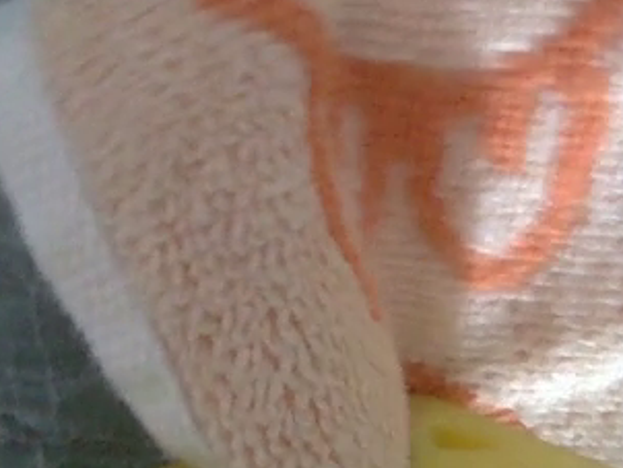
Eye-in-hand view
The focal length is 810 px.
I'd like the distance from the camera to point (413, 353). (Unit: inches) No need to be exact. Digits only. 3
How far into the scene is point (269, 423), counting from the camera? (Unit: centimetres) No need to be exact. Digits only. 6
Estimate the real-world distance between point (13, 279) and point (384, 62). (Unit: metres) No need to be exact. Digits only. 0.05
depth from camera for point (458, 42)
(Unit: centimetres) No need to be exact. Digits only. 8
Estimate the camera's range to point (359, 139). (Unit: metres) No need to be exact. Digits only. 0.08
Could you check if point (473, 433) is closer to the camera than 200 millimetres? yes
